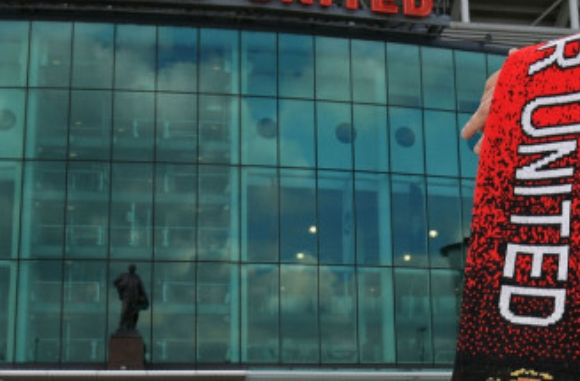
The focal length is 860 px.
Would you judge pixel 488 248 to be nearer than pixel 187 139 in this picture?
Yes

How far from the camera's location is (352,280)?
87.2 feet

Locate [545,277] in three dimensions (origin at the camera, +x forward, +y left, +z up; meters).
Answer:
(1.57, -0.48, -0.16)

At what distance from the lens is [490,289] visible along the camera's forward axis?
5.44ft

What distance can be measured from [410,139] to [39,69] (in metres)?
12.0

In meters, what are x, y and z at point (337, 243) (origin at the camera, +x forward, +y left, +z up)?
(26.88, -1.52, -1.68)

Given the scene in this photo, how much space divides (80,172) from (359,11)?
10.3 meters

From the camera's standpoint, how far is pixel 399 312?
2654 cm

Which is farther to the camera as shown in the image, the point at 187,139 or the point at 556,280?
the point at 187,139

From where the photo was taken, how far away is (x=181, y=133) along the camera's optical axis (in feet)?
90.3

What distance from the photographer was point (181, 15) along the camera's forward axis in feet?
94.0

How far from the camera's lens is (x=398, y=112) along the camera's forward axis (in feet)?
93.5

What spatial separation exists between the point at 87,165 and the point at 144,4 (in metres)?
5.54

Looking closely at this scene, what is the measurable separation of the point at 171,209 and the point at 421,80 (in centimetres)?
946

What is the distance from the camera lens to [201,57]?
28.5 metres

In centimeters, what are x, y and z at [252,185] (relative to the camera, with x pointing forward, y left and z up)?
(2716, 114, 15)

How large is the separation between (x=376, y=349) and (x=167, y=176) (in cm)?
843

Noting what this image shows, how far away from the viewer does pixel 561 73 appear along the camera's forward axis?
1678 mm

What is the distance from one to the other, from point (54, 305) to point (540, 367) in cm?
2538

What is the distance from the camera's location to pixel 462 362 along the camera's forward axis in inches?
65.4

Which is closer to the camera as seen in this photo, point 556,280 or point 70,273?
point 556,280
